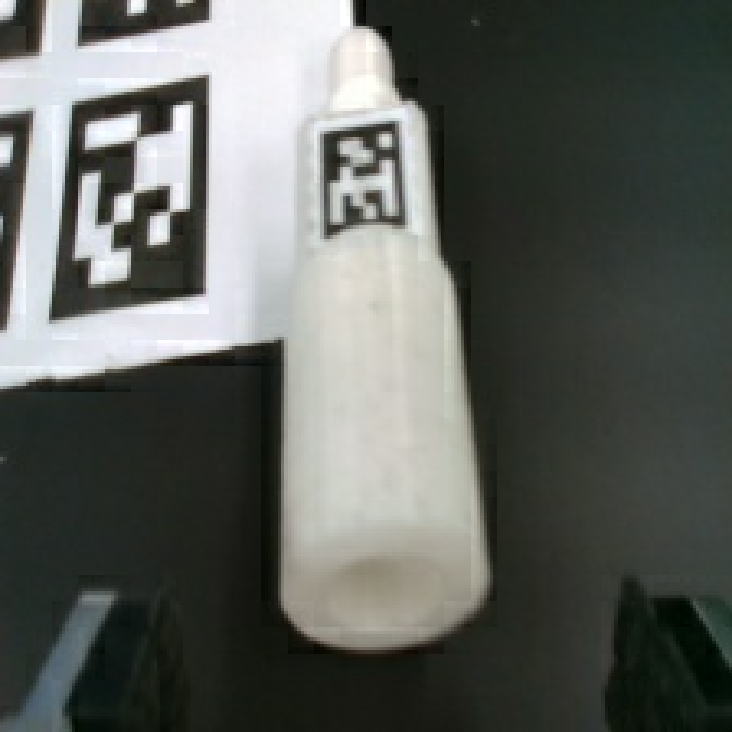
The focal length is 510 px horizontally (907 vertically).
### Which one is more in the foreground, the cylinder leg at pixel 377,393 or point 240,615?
the cylinder leg at pixel 377,393

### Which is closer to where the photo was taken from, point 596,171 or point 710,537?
point 710,537

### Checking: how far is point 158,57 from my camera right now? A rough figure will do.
180 mm

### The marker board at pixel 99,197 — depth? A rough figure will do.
168 mm

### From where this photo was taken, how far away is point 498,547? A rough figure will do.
135 mm

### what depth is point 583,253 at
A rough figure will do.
152 mm

